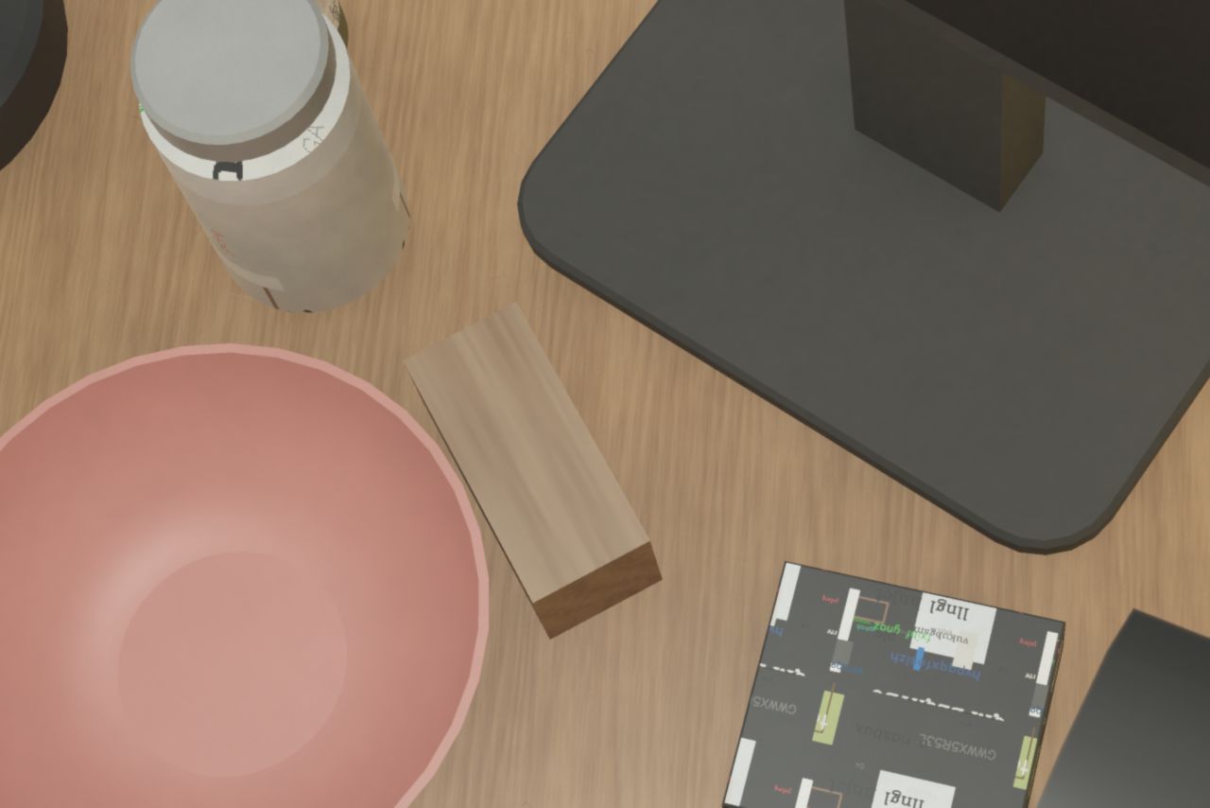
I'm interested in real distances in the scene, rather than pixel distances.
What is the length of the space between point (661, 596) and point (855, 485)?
0.227 feet

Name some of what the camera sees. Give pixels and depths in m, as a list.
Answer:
- jar (272, 147): 0.812 m
- bowl (232, 589): 0.878 m

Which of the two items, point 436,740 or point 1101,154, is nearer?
point 436,740

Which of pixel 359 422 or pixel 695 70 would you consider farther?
pixel 695 70

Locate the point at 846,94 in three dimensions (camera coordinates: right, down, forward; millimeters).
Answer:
(78, -100, 910)

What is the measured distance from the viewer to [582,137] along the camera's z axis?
0.92 metres

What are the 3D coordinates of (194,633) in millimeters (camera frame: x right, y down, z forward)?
(-127, 71, 874)

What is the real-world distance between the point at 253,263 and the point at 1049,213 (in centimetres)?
25.0

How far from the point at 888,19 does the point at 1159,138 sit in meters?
0.10

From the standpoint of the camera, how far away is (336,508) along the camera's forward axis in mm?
876

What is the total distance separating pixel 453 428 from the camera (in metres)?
0.85

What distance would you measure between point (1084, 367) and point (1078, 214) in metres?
0.05

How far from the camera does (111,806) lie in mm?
848

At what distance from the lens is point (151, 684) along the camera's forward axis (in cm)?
86.9

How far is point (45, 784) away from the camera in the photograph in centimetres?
84.6

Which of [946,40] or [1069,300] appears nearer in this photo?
[946,40]

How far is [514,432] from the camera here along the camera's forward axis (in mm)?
851

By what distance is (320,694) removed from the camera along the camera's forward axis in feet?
2.83
